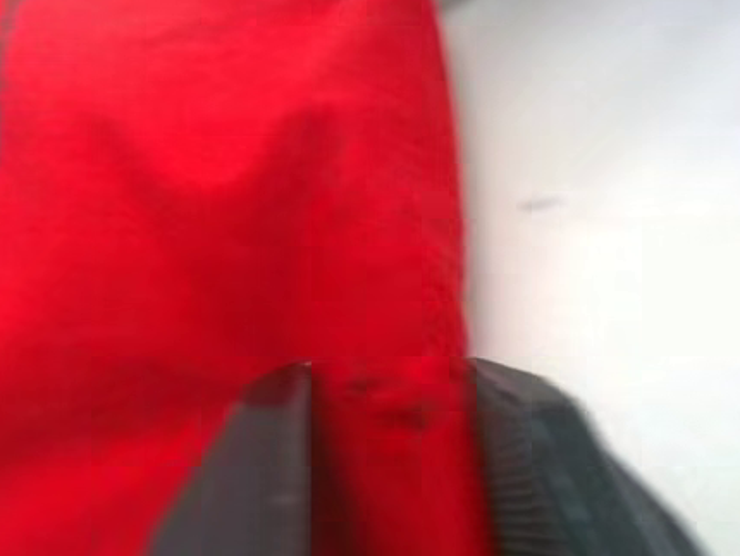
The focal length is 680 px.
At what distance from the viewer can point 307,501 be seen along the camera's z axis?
64 mm

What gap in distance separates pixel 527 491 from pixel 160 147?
8.0 centimetres

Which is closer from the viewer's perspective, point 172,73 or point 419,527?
point 419,527

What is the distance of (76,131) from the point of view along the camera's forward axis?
0.119 metres

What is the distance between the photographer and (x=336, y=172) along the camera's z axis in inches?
3.97

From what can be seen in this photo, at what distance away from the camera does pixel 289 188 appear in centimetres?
10.4

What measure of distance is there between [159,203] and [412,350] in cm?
4.8

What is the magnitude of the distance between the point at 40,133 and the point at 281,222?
5.4cm

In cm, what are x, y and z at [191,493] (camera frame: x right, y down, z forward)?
(-1.8, 2.1, 6.5)

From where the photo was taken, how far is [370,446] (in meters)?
0.084

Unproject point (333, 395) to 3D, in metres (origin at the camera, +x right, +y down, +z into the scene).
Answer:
(-0.005, 0.015, 0.088)

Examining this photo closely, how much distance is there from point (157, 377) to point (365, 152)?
0.148ft

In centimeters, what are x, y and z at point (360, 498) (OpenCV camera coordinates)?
(-0.1, 2.7, 8.3)

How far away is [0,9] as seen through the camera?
0.494 feet

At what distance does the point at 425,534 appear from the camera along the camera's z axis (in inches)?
3.09

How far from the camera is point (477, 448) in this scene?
81 millimetres

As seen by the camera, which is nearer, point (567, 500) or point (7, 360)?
point (567, 500)

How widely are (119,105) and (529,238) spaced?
0.076 metres

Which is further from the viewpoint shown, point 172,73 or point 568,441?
point 172,73

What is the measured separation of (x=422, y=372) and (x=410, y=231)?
0.020 m

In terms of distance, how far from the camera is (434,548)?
0.078 meters
